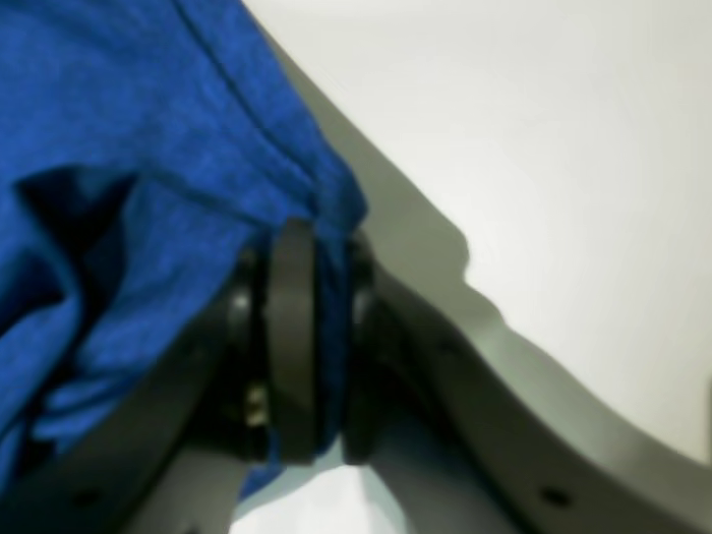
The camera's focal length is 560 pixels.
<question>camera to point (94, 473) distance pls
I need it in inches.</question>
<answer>About 2.4 in</answer>
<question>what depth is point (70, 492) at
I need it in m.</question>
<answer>About 0.057 m</answer>
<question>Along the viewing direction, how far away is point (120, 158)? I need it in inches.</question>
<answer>About 5.5 in</answer>
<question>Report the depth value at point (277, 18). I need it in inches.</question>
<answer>About 6.2 in</answer>
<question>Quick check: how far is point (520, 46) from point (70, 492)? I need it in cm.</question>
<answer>About 12.4 cm</answer>
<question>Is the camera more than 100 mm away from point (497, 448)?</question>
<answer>No</answer>
